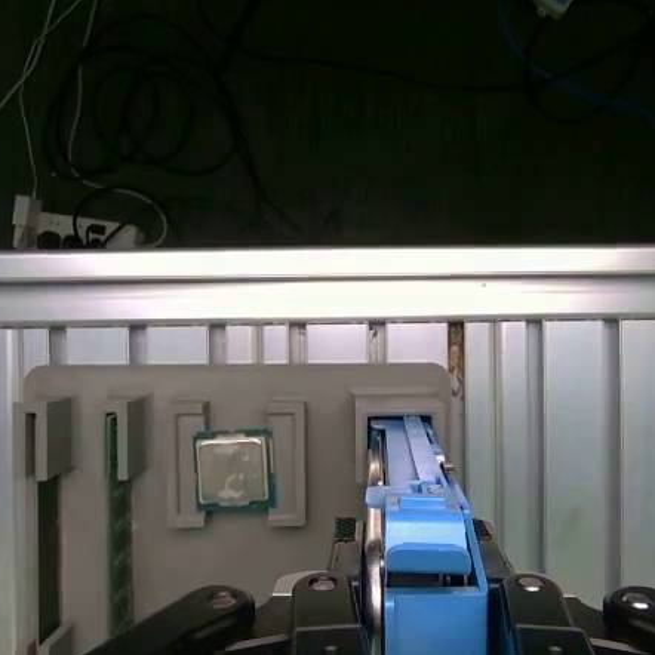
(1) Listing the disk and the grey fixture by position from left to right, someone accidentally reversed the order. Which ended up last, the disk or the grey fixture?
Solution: the grey fixture
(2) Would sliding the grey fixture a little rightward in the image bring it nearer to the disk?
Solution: yes
